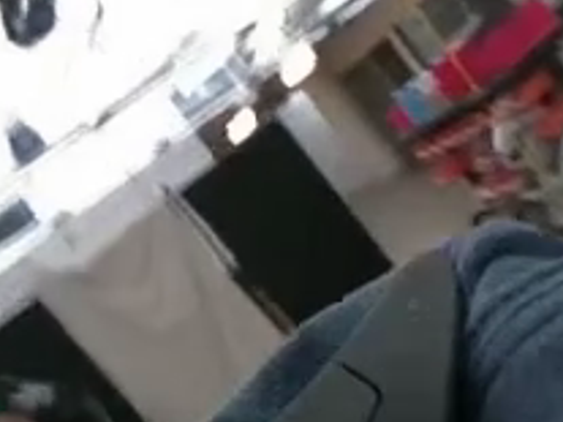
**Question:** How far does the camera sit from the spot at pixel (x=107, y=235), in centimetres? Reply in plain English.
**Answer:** Along the camera's viewing axis, the spot at pixel (x=107, y=235) is 435 centimeters out.

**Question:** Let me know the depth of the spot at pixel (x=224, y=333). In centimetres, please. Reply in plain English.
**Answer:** The spot at pixel (x=224, y=333) has a depth from the camera of 437 centimeters.

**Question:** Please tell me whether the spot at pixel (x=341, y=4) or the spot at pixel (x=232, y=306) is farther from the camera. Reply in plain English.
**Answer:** Between the spot at pixel (x=341, y=4) and the spot at pixel (x=232, y=306), the object deeper in the scene is the spot at pixel (x=341, y=4).

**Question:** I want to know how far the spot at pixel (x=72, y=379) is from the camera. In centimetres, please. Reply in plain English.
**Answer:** Along the camera's viewing axis, the spot at pixel (x=72, y=379) is 409 centimeters out.

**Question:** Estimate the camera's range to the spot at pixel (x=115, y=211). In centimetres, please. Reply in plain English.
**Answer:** The distance between the lens and the spot at pixel (x=115, y=211) is 440 centimeters.

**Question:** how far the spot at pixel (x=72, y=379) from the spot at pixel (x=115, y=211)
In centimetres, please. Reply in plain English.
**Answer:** The distance separating the spot at pixel (x=72, y=379) and the spot at pixel (x=115, y=211) is roughly 81 centimeters.

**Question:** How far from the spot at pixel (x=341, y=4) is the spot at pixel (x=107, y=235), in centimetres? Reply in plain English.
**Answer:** The Euclidean distance from the spot at pixel (x=107, y=235) to the spot at pixel (x=341, y=4) measures 198 centimeters.

